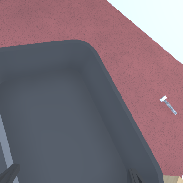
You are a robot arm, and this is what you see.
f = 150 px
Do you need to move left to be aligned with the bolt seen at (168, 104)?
no
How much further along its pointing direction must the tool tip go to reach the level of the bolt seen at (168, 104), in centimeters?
About 20.6 cm.
